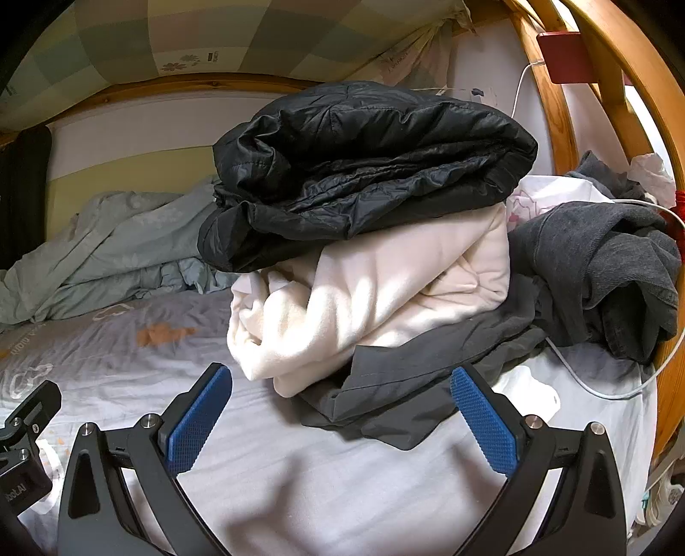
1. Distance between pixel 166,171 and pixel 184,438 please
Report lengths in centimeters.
113.1 centimeters or so.
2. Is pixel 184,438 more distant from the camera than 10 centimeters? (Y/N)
N
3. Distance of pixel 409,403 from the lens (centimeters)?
Around 16.8 centimeters.
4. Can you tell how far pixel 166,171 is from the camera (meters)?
Close to 0.818 meters.
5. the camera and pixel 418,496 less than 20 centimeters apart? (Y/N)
Y
